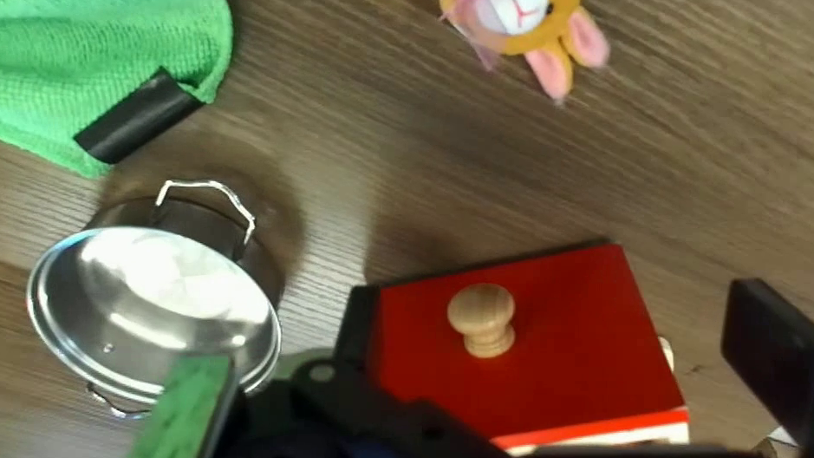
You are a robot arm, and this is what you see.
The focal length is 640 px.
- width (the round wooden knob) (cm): 2.1
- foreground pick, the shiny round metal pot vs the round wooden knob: round wooden knob
